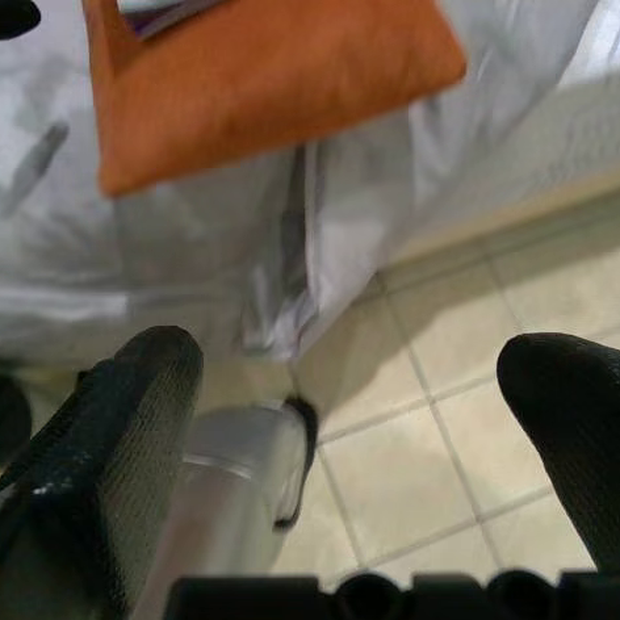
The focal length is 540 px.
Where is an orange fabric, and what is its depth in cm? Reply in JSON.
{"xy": [250, 78], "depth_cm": 30.8}
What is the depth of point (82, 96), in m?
0.403
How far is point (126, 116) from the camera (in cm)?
31.8
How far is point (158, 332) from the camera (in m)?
0.095
